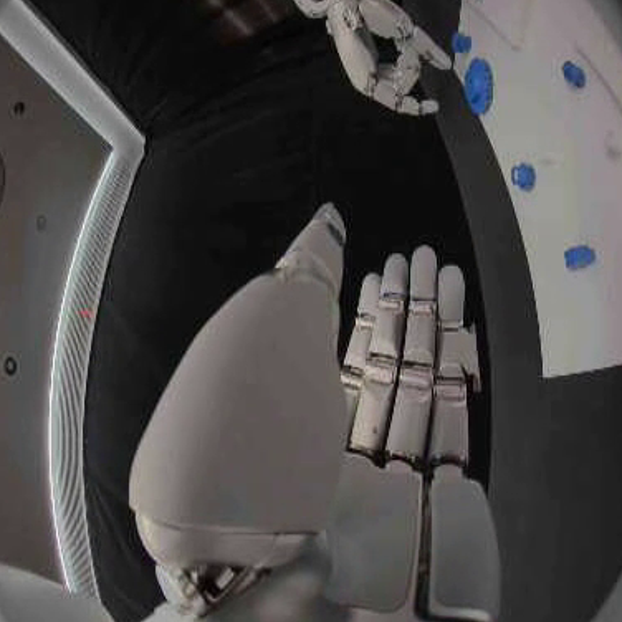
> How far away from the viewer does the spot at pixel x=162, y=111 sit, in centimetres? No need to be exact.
around 106 cm
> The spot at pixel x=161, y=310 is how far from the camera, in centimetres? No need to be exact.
around 82 cm
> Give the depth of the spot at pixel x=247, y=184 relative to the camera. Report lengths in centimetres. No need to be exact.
around 85 cm
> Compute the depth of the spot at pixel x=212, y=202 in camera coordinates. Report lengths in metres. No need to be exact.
around 0.88 m
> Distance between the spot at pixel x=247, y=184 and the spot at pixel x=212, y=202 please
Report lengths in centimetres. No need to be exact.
around 17 cm
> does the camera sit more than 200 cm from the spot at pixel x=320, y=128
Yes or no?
no
